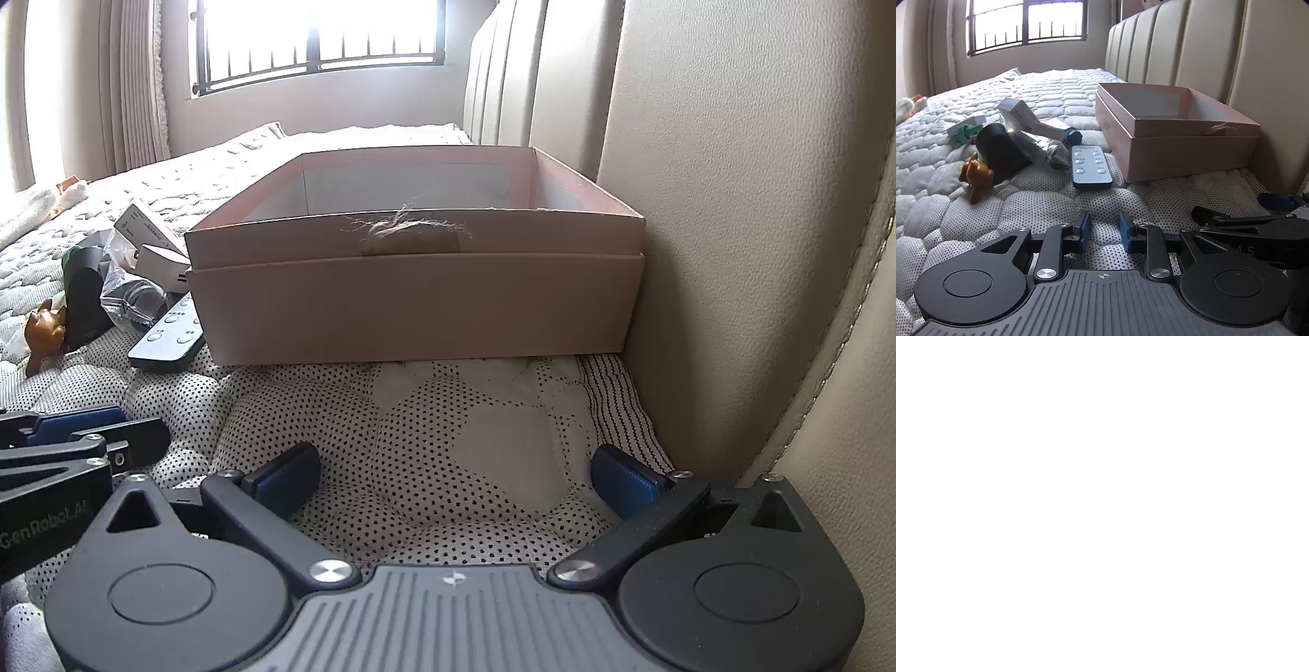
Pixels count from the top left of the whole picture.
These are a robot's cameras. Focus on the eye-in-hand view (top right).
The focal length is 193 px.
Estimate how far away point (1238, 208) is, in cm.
17.0
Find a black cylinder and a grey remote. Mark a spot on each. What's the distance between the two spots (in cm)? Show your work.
Black cylinder: at (1002, 153), depth ~ 20.6 cm
Grey remote: at (1090, 165), depth ~ 21.6 cm
Difference in the image plane ~ 10.7 cm
Depth difference = 21.6 - 20.6 = 1.0 cm
Total distance = sqrt(difference in the image plane**2 + depth difference**2) = sqrt(10.7**2 + 1.0**2) = 10.7 cm
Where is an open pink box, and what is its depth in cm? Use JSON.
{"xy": [1180, 144], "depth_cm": 18.9}
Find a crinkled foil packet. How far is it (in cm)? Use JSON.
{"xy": [1042, 147], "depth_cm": 19.5}
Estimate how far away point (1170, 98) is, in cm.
36.1
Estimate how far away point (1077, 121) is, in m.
0.34
